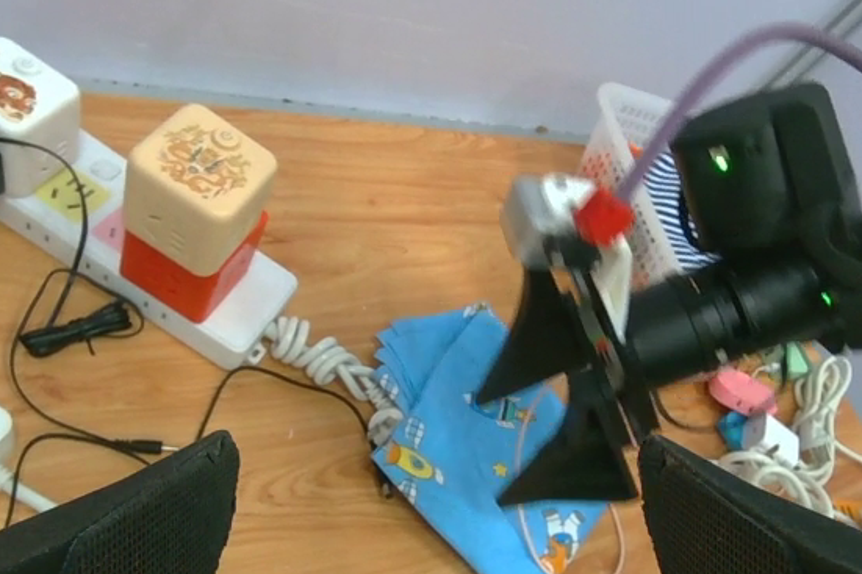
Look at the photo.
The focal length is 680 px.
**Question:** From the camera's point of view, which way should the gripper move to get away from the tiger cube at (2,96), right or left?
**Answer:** right

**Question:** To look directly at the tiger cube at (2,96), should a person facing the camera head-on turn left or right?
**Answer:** right

